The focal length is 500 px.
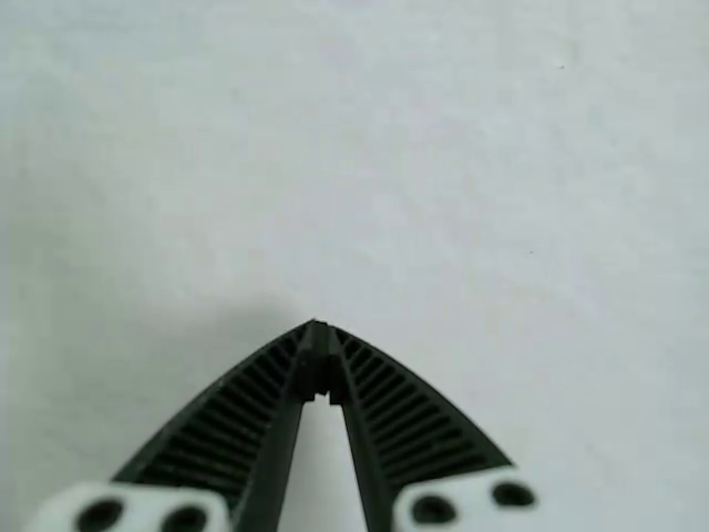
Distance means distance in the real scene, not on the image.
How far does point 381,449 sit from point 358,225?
78 millimetres

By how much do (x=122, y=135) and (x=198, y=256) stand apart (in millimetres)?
46

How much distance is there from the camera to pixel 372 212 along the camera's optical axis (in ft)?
0.494

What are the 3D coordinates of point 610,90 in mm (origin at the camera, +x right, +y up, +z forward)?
(78, 53, 152)

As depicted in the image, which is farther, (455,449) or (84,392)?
(84,392)

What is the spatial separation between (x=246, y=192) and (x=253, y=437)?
0.275ft

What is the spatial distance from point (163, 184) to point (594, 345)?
13.5 centimetres

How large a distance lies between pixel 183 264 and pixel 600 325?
123 millimetres

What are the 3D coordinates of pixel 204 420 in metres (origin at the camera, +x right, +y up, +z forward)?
(-0.027, -0.028, 0.091)

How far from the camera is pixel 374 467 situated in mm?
82

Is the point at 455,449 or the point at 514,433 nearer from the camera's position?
the point at 455,449

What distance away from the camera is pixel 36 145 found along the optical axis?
0.518 ft

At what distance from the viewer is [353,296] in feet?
0.480

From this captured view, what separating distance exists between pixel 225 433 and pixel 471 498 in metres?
0.044

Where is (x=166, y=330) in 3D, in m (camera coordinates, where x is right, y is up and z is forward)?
(-0.055, -0.019, 0.146)

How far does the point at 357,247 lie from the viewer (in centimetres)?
14.9

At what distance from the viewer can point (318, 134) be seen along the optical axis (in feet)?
0.511

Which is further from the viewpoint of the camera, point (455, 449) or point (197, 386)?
point (197, 386)

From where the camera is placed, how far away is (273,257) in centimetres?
14.9

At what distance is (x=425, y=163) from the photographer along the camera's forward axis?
0.153 metres

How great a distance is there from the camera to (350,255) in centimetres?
14.8
